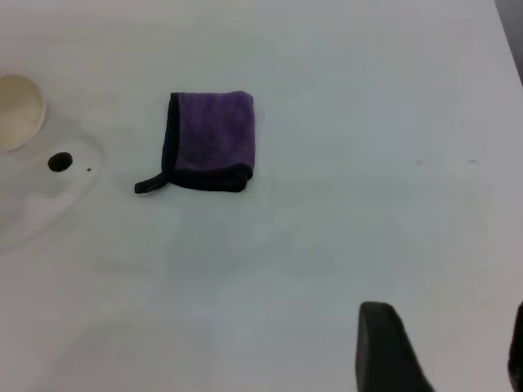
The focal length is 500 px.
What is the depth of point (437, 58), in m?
0.65
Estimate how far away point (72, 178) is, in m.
0.56
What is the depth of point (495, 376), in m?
0.45
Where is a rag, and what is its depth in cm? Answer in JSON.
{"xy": [211, 139], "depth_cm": 57.1}
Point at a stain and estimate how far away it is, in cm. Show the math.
Position in the image: (60, 162)
Endpoints: (49, 167), (71, 156)
Size in the image = √((71 − 49)² + (167 − 156)²) = 25 px
True size ≈ 2.8 cm
Depth = focal length × true size / size in the image = 500 × 2.8 / 25 = 56.0 cm
